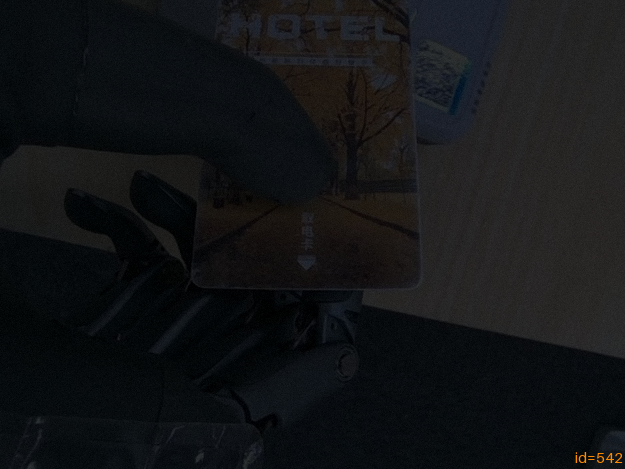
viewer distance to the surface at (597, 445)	103 centimeters
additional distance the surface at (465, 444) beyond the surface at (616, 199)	76 centimeters
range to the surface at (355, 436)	95 centimeters
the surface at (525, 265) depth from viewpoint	23 centimeters
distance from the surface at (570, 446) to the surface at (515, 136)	107 centimeters
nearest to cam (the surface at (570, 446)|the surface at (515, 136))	the surface at (515, 136)
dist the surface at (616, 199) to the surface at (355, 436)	83 centimeters
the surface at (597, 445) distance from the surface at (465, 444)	30 centimeters
